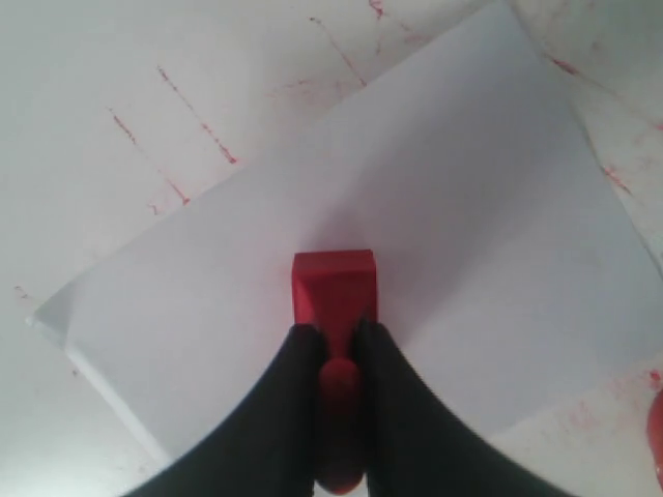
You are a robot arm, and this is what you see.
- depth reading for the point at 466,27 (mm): 138
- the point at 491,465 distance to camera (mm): 65
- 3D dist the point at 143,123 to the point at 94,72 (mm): 22
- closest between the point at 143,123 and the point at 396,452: point at 396,452
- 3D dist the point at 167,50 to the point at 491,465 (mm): 143
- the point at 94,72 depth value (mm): 164
